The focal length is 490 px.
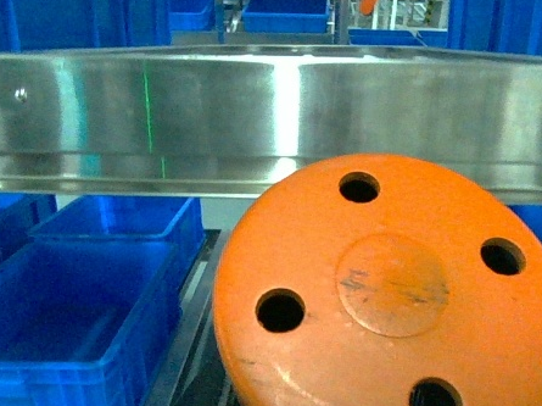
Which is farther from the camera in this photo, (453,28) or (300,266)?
(453,28)

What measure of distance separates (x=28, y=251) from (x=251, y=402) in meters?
1.05

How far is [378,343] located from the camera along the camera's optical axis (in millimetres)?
61

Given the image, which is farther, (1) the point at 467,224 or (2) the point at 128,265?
(2) the point at 128,265

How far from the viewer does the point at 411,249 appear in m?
0.06

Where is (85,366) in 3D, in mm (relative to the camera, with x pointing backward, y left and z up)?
(-626, 236, -209)

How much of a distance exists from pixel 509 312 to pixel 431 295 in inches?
0.41

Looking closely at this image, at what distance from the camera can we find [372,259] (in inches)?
2.49

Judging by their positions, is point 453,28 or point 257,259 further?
point 453,28

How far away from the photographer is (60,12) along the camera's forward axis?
0.60 m

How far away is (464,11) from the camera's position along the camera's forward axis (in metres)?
1.04

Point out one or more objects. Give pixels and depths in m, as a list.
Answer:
- orange cap [394, 299]: 0.062 m

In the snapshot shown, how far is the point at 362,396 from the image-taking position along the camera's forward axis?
0.06 m

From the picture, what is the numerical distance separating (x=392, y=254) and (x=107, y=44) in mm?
758

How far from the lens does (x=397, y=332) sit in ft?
0.20

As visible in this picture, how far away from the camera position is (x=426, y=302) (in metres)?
0.06

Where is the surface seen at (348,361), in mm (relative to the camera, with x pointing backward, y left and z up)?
(-60, -10, -20)
